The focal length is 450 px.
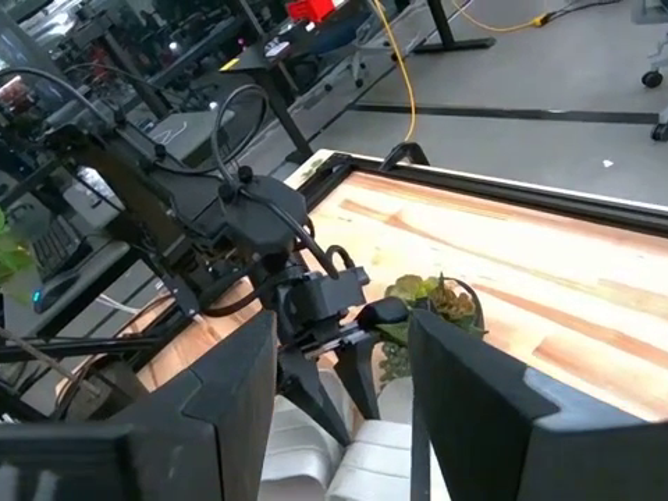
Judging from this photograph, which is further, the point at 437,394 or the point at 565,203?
the point at 565,203

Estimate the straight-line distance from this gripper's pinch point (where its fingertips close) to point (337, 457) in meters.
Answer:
0.32

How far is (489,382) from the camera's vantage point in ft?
0.23

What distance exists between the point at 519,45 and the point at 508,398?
353.5 cm

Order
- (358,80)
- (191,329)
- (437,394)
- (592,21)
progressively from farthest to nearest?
(358,80) > (592,21) > (191,329) > (437,394)

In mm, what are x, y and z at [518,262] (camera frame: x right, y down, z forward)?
(223, 14, 562)

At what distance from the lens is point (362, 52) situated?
4.27 m

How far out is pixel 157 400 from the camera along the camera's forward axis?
0.201 ft

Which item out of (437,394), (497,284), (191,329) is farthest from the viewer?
(191,329)

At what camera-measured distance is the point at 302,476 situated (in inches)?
14.27

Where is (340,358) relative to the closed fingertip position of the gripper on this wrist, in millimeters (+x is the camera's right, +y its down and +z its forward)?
(2, 82, 311)

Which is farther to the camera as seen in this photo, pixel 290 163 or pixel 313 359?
pixel 290 163

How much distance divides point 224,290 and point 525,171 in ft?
5.67

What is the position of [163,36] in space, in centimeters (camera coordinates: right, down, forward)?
(-147.8, -185.0, 379.1)

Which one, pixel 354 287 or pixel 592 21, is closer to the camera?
pixel 354 287

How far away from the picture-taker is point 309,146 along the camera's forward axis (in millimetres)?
3360

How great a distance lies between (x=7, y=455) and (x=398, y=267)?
2.083 feet

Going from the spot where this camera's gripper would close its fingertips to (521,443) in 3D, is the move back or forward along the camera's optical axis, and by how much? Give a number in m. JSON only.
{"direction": "back", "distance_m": 0.047}

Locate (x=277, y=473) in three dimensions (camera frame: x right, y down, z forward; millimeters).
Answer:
(-47, 187, 373)

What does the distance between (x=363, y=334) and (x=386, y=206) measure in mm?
409

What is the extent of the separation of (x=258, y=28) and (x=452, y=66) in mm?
1800

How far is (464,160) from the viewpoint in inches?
95.17

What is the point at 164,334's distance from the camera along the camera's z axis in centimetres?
80.2

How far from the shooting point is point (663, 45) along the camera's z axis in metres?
1.72

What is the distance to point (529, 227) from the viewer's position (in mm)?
594

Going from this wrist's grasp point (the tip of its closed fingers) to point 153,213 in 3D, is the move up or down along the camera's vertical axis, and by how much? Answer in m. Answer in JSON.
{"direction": "up", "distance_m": 0.076}

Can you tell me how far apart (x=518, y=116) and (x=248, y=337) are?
2693mm
